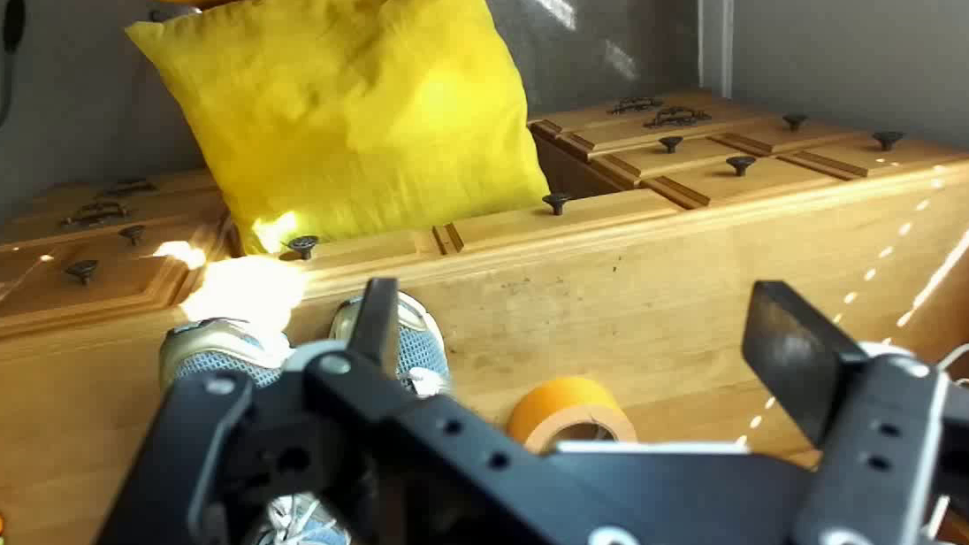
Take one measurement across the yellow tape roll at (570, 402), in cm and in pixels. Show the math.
Physical size ≈ 10.8 cm
Edges: (508, 420), (619, 407)
Apparent size = √((619 − 508)² + (420 − 407)²) = 112 px
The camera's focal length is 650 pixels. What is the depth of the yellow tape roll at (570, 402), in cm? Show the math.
Depth = focal length × physical size ÷ apparent size = 650 × 10.8 ÷ 112 = 62.7 cm
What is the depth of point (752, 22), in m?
1.181
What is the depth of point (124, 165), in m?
1.228
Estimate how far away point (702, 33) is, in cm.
131.9
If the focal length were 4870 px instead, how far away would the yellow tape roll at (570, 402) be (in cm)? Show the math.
Depth = focal length × physical size ÷ apparent size = 4870 × 10.8 ÷ 112 = 469.6 cm
